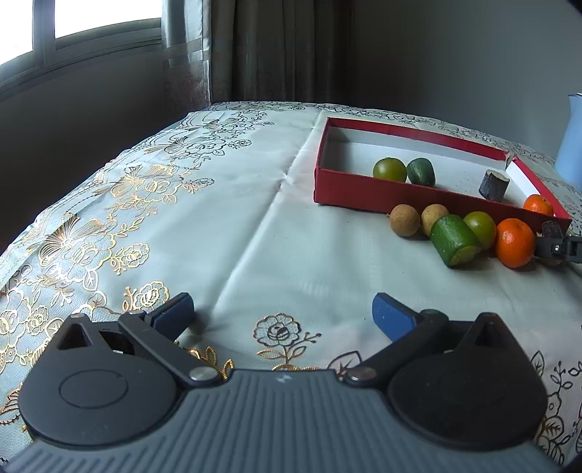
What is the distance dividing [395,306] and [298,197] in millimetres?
157

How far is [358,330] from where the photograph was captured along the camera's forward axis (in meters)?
0.137

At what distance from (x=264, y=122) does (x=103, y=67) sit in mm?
530

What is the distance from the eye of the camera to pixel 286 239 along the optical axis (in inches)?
7.95

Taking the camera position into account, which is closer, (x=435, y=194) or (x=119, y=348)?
(x=119, y=348)

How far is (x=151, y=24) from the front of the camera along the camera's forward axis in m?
0.552

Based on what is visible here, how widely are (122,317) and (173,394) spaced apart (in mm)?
50

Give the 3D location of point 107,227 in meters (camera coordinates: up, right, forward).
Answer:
(0.003, -0.163, 0.214)

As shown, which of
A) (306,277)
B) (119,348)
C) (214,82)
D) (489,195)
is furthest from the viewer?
(214,82)

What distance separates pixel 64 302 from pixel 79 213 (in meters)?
0.130

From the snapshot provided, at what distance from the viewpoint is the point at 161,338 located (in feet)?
0.253

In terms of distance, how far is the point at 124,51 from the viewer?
0.539 m

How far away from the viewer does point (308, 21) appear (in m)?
0.753

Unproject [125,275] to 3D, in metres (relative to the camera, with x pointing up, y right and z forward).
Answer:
(-0.032, -0.112, 0.168)

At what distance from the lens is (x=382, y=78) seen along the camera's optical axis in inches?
42.06

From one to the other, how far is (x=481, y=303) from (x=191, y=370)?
18.0cm

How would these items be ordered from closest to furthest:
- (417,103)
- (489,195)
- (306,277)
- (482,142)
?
1. (306,277)
2. (489,195)
3. (482,142)
4. (417,103)

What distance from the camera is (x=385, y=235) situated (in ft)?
0.672

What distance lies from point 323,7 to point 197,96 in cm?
73.8

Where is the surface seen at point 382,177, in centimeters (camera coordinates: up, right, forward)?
(5.0, 9.2, 23.9)

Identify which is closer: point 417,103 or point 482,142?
point 482,142

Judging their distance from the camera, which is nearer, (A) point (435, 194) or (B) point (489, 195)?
(A) point (435, 194)

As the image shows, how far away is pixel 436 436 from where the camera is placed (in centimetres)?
3.5
